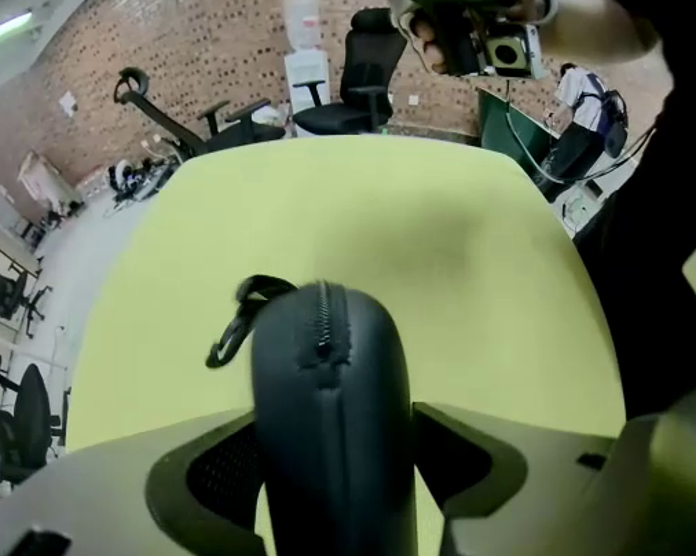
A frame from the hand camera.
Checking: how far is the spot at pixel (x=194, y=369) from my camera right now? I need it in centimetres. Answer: 13.8cm
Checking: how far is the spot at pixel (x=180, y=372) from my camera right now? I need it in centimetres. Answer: 13.5cm
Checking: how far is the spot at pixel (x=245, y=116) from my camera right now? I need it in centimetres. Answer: 89.6cm
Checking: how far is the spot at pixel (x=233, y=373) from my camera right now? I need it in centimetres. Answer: 13.9cm
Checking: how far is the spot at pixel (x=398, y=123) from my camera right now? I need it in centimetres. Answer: 155.8cm
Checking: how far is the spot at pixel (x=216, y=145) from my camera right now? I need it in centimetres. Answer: 89.1cm
